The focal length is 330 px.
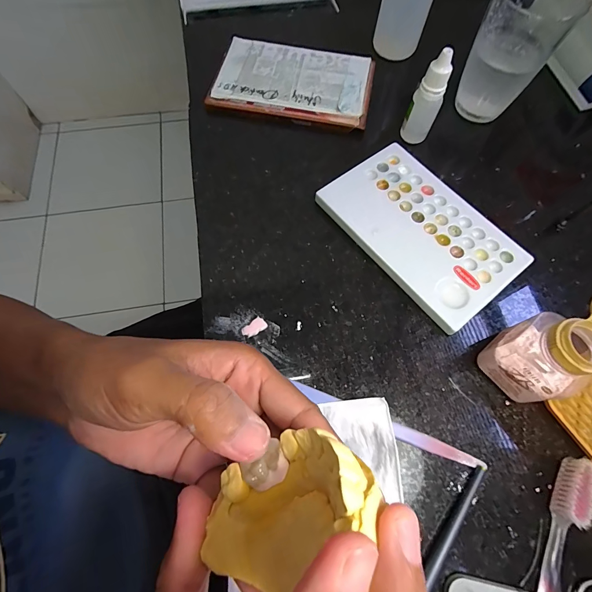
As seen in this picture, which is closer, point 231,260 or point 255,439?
point 255,439

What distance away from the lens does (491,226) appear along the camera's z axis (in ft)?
0.87

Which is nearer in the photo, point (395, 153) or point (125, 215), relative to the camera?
point (395, 153)

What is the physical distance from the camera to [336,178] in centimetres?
27.9

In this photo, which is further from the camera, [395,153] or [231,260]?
[395,153]

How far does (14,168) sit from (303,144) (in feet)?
4.44

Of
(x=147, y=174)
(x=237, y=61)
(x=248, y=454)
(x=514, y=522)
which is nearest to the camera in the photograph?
(x=248, y=454)

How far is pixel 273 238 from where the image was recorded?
0.27m

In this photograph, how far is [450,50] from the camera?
24.5cm

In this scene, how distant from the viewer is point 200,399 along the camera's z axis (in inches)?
4.49

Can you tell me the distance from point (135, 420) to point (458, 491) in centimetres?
19.5

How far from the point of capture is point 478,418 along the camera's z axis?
221 millimetres

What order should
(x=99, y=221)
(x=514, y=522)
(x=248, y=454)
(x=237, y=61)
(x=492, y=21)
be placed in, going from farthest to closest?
1. (x=99, y=221)
2. (x=237, y=61)
3. (x=492, y=21)
4. (x=514, y=522)
5. (x=248, y=454)

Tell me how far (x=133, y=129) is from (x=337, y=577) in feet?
5.42

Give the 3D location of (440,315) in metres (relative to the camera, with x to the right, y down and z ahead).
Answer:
(0.105, 0.014, 0.238)

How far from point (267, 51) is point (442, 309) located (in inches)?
12.06

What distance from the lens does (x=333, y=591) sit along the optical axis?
6.7 cm

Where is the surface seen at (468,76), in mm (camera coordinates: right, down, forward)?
(159, -203, 303)

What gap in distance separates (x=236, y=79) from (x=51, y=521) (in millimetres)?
424

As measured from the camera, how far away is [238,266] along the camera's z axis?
26.0 centimetres

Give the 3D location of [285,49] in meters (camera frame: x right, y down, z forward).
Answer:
(-0.010, -0.251, 0.335)

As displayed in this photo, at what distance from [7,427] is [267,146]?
1.003 feet

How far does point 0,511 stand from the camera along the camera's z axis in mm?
235
